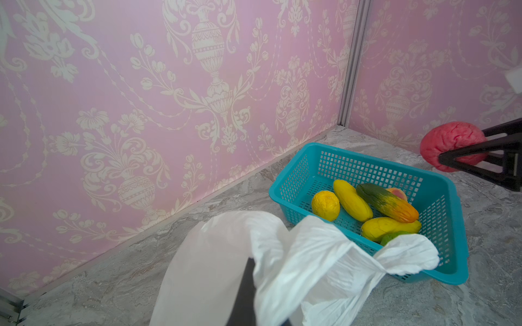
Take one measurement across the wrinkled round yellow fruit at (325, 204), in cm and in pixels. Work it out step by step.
Actual size ≈ 7.2 cm
Edge pixels: (313, 198), (339, 211)
Size in the image = √((339 − 313)² + (211 − 198)²) = 29 px
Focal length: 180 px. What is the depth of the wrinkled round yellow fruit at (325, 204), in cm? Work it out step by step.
Depth = focal length × actual size ÷ size in the image = 180 × 7.2 ÷ 29 = 44.7 cm
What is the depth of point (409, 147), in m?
0.758
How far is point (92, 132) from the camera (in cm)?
38.8
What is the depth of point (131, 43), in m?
0.369
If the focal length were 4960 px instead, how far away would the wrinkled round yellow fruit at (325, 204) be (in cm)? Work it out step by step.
Depth = focal length × actual size ÷ size in the image = 4960 × 7.2 ÷ 29 = 1231.4 cm
